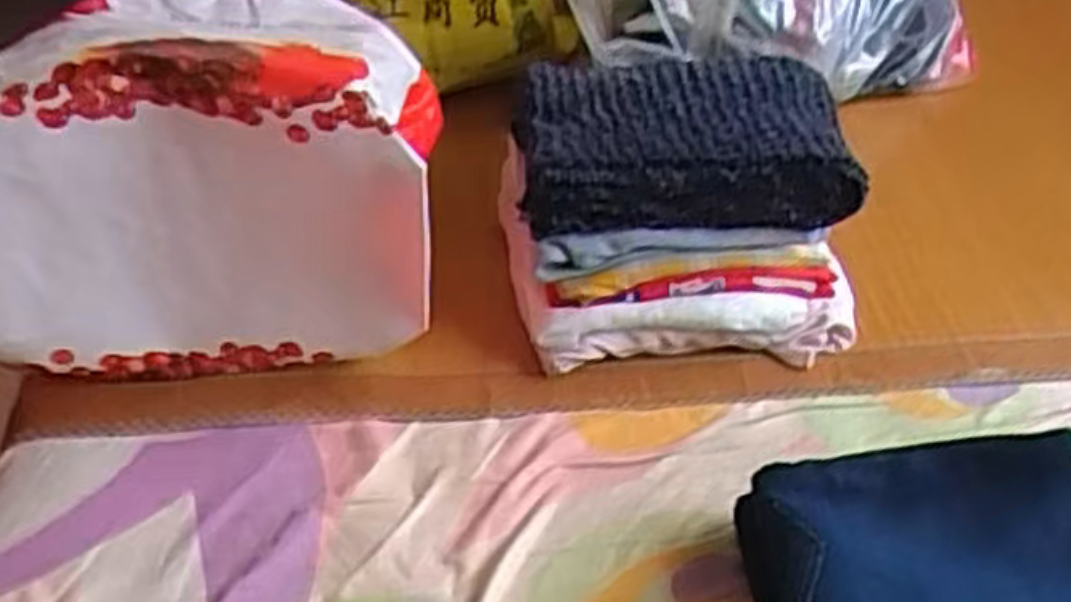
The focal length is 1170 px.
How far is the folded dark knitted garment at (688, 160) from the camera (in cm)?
104.7
